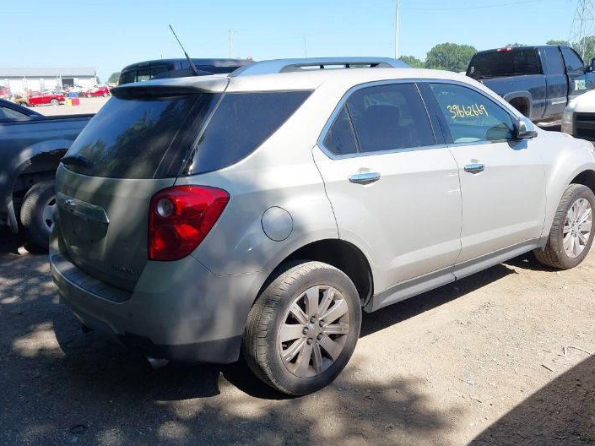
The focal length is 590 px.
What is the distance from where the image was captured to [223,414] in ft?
10.6

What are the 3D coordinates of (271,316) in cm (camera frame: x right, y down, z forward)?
(-14, 49, 309)

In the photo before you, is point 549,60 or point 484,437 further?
point 549,60

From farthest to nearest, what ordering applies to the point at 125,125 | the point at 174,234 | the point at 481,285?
the point at 481,285 → the point at 125,125 → the point at 174,234

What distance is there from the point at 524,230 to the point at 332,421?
242 centimetres

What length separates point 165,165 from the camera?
9.68ft

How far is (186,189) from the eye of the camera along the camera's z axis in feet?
9.38

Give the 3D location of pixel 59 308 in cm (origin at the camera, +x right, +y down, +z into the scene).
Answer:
(-192, 69, 470)

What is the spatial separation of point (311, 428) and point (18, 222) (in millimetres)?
4587

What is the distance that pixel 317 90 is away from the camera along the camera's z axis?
3.47 meters

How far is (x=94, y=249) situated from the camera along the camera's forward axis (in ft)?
10.6

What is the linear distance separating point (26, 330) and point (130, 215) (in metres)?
1.96

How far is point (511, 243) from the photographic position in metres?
4.62

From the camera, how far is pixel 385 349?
3960 mm

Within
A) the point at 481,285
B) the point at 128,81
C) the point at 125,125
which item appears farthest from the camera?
the point at 128,81

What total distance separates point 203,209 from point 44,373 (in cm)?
173

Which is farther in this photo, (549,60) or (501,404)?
(549,60)

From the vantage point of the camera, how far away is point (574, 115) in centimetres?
871

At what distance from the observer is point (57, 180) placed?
3726 mm

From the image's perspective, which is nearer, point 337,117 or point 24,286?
point 337,117

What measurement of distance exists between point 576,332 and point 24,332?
3.94 m

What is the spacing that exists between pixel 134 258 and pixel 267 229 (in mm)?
686

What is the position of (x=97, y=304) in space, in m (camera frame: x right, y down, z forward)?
(-1.07, 0.44, 3.13)
